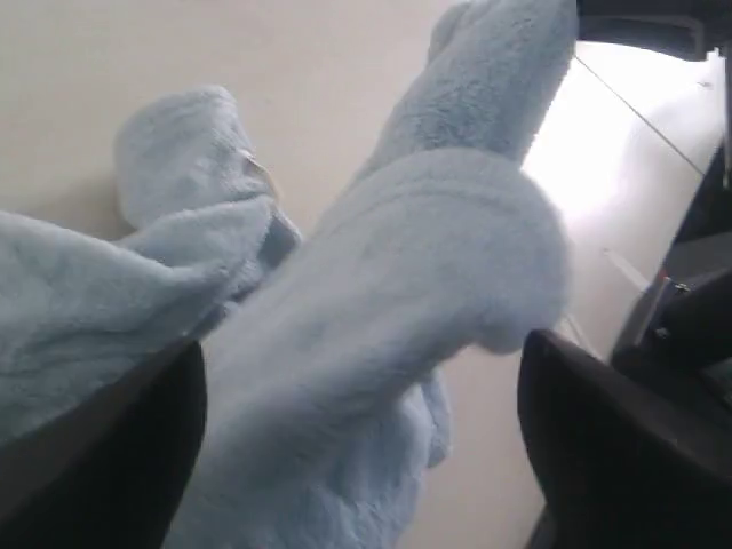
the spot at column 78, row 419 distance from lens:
8.1 centimeters
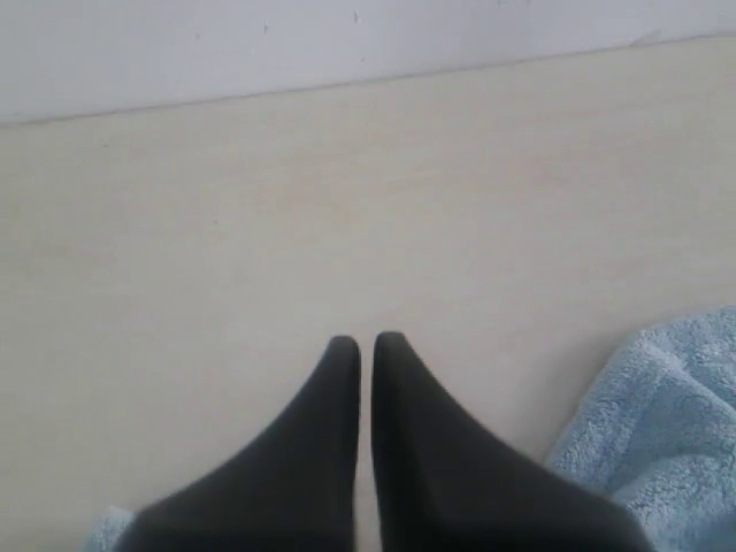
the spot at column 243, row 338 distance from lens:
26.2 centimeters
